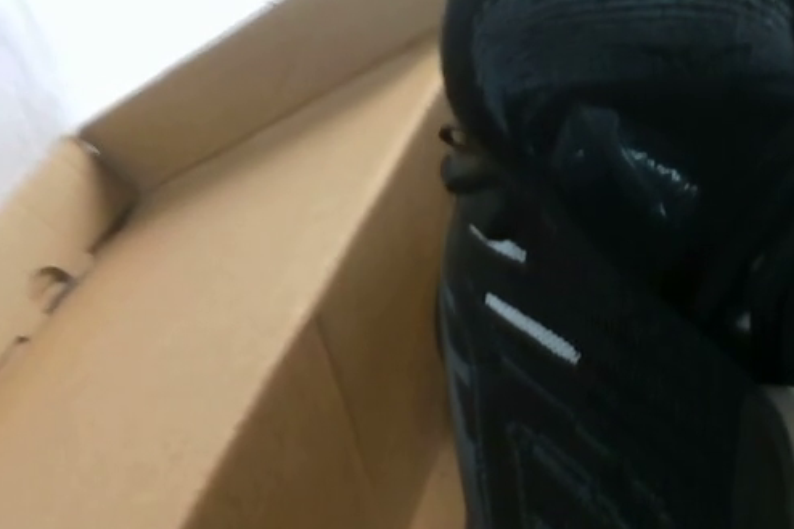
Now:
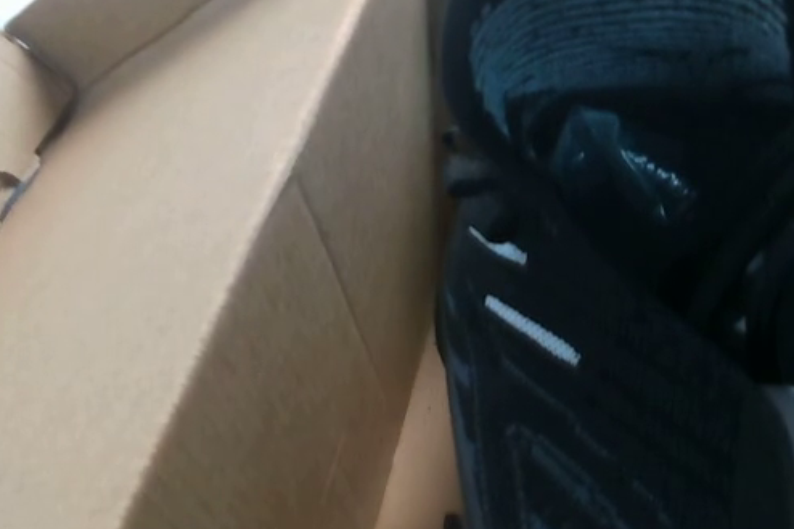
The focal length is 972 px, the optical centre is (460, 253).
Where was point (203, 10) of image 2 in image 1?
[258, 135]
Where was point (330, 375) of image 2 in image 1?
[330, 506]
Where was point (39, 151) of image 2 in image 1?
[93, 250]
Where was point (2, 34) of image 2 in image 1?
[72, 139]
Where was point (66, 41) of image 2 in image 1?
[131, 149]
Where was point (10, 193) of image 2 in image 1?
[61, 288]
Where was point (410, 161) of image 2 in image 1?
[432, 298]
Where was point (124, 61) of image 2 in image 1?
[182, 172]
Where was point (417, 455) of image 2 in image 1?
out of view
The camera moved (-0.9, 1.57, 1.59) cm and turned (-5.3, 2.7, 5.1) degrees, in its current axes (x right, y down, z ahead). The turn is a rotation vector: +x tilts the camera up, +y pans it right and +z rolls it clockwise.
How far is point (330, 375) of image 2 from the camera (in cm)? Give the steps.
Match in image 1: (330, 506)
Lens distortion: small
Corrected for the turn = (330, 506) rotated by (5.3, -2.7, -5.1) degrees = (305, 426)
Disparity in y = 426 − 375 = 51 px
Pixels from centre = 426 − 253 = 173 px
Depth = (focal length × move down − pixels from centre × move ahead) ÷ disparity = (972 × 1.57 − 173 × 1.59) ÷ 51 = (1526.04 − 275.07) ÷ 51 = 1250.97 ÷ 51 = 24.5 cm
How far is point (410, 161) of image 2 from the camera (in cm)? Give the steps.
Match in image 1: (432, 298)
Lens distortion: small
Corrected for the turn = (432, 298) rotated by (5.3, -2.7, -5.1) degrees = (386, 212)
Disparity in y = 212 − 161 = 51 px
Pixels from centre = 212 − 253 = -41 px
Depth = (focal length × move down − pixels from centre × move ahead) ÷ disparity = (972 × 1.57 − (-41) × 1.59) ÷ 51 = (1526.04 − (-65.19)) ÷ 51 = 1591.23 ÷ 51 = 31.2 cm
